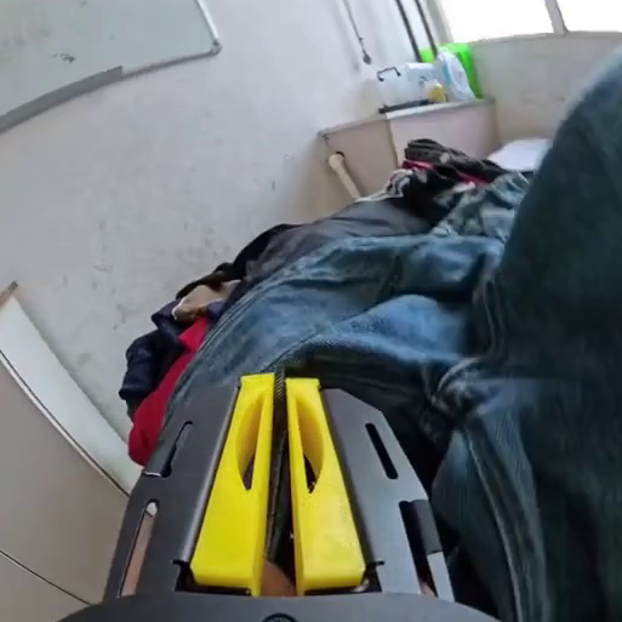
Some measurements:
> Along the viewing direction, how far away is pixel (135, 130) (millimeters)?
928
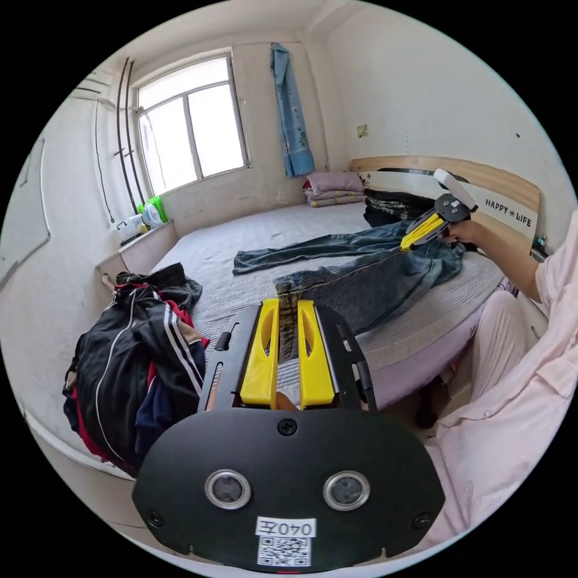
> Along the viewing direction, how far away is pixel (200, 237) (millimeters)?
1562
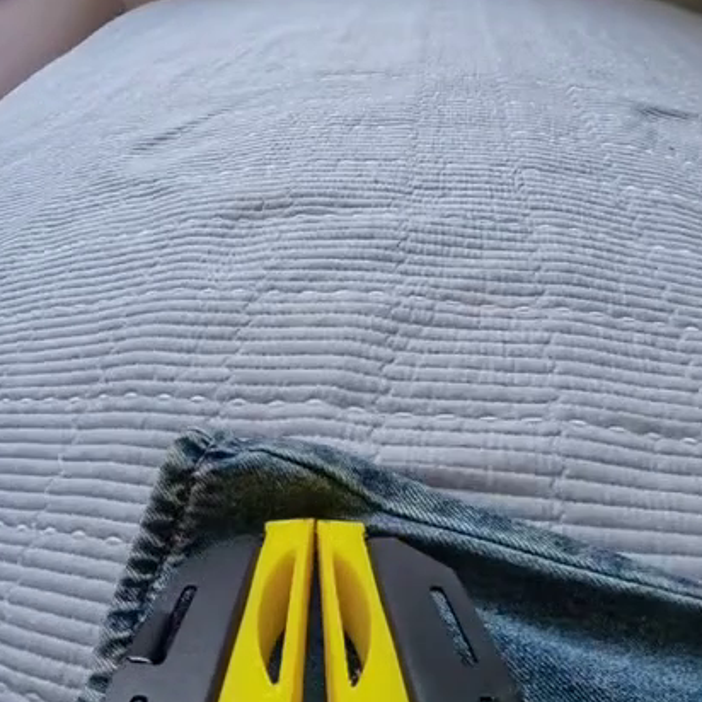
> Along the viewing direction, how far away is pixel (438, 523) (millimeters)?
153
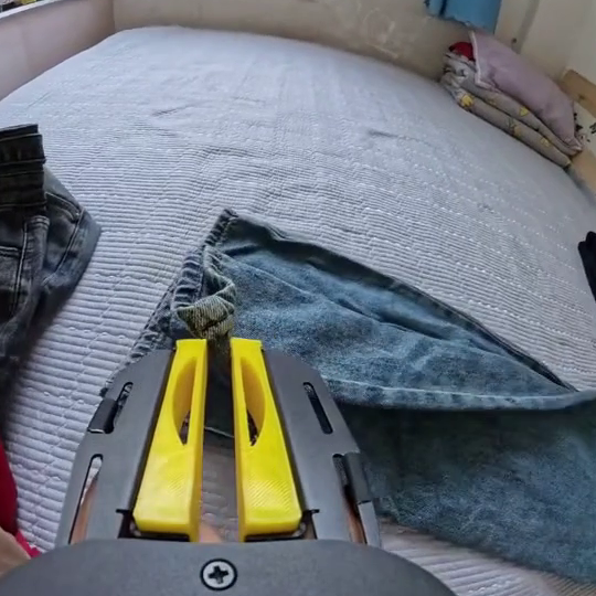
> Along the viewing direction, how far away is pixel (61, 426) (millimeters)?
192
